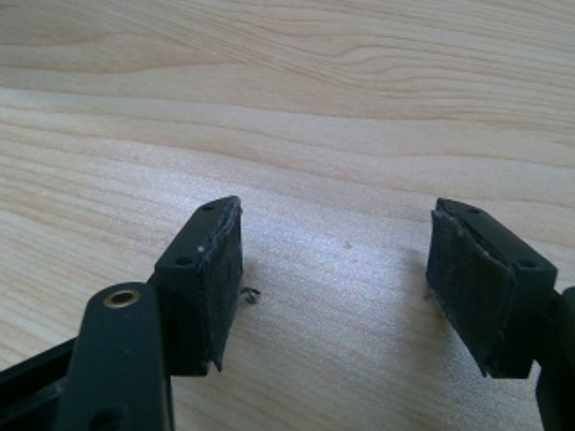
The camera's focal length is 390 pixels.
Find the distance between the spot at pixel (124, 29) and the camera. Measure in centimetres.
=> 16.3 cm
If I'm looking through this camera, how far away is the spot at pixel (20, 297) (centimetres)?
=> 10.8 cm
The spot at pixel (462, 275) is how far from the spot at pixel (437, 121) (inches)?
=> 2.9 in
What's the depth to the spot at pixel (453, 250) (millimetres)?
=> 80 mm
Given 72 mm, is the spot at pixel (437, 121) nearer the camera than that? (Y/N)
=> N
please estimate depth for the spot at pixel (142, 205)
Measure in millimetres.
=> 120 mm
